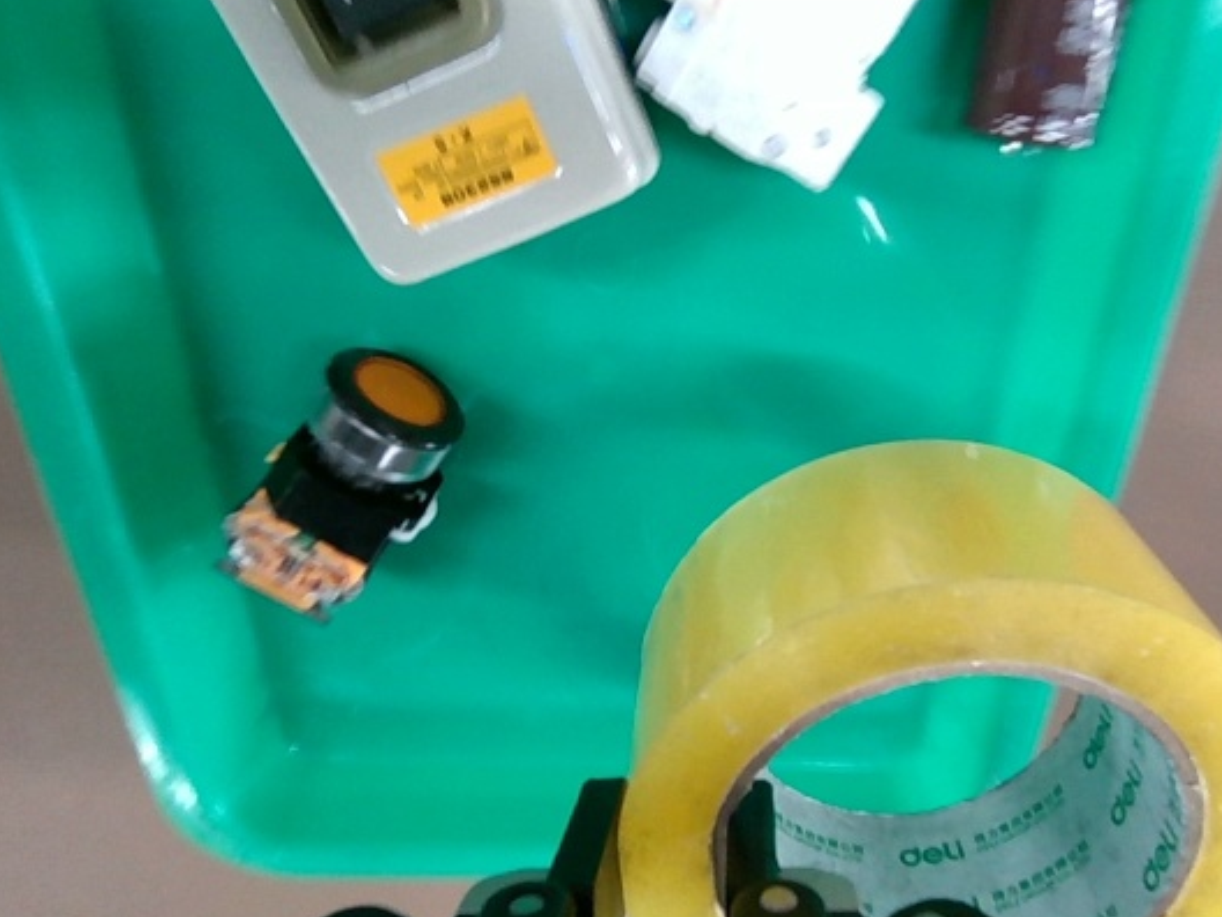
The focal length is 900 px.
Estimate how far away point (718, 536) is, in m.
0.157
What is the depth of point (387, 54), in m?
0.153
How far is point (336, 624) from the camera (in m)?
0.273
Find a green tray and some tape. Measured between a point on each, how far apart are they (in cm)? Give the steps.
Green tray: at (730, 329), depth ≈ 23.1 cm
Tape: at (899, 563), depth ≈ 12.4 cm
Gap across the image ≈ 5.7 cm
Depth gap = 23.1 − 12.4 = 10.7 cm
Distance = √(gap across the image² + depth gap²) = √(5.7² + 10.7²) = 12.1 cm
